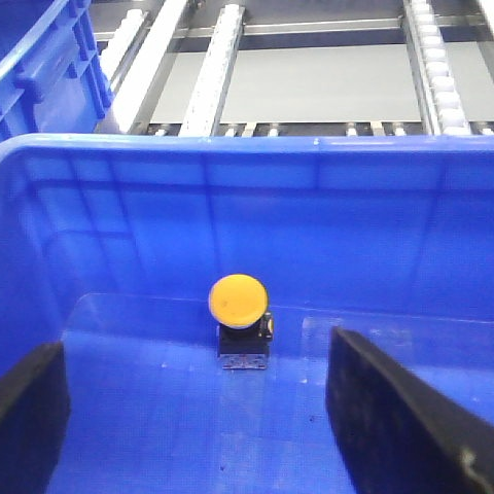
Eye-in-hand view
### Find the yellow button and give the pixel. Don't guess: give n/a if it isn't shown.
[240, 301]

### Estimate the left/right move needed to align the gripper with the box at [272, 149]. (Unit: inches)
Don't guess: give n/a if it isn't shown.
right: 1.8

